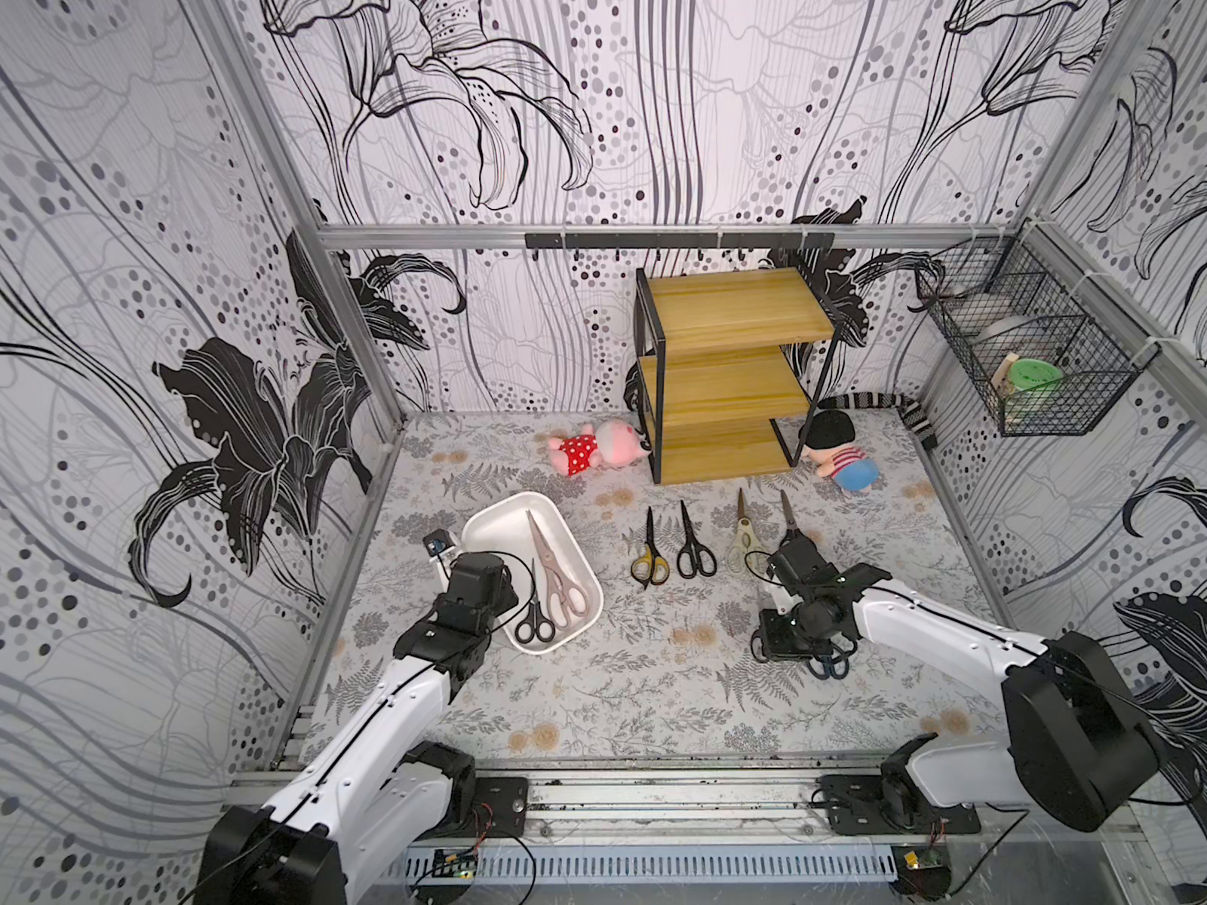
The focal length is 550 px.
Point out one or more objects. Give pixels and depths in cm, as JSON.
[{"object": "all black scissors", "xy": [695, 557], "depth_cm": 100.1}, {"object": "yellow handled scissors", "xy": [652, 569], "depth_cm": 98.0}, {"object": "pink plush doll red dress", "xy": [613, 443], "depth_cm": 109.6}, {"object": "wooden shelf black frame", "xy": [732, 366], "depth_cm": 109.3}, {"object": "white slotted cable duct", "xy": [550, 863], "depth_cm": 71.9}, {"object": "black wire basket", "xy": [1053, 348], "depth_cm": 90.1}]
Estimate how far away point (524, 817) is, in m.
0.744
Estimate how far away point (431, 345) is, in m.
1.133
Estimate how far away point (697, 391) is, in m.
1.091
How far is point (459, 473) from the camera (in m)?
1.137
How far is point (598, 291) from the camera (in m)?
1.048
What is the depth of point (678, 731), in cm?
81.8
